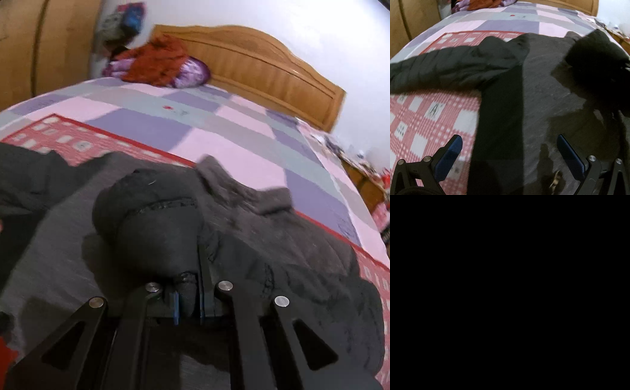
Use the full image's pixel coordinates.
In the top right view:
Question: closer to camera: the large black padded jacket near [503, 92] or the point at [507, 132]?
[a] the large black padded jacket near [503, 92]
[b] the point at [507, 132]
Answer: [b]

Question: closer to camera: the point at [558, 45] or the point at [526, 134]?
[a] the point at [526, 134]
[b] the point at [558, 45]
Answer: [a]

Question: closer to camera: the point at [502, 93] or the point at [526, 127]?
[a] the point at [526, 127]
[b] the point at [502, 93]
Answer: [a]

Question: closer to camera: the point at [481, 173] or the red-and-white checked cloth near [427, 117]?
[a] the point at [481, 173]
[b] the red-and-white checked cloth near [427, 117]
Answer: [a]

Question: Estimate how far the point at [524, 74] lies from the large black padded jacket near [503, 92] in the physical scene.
[a] 0.032 m
[b] 0.046 m
[c] 0.022 m
Answer: [b]

Question: The point at [524, 74]: more than 0.097 m from the lens or not?
[a] Yes
[b] No
Answer: [a]

Question: For the log: distance between the point at [526, 134] and the red-and-white checked cloth near [427, 117]?
[a] 0.368 m
[b] 0.080 m
[c] 0.172 m
[d] 0.788 m
Answer: [c]

Question: Find the distance between the point at [558, 45] and the point at [502, 93].
[a] 0.111 m
[b] 0.190 m
Answer: [b]

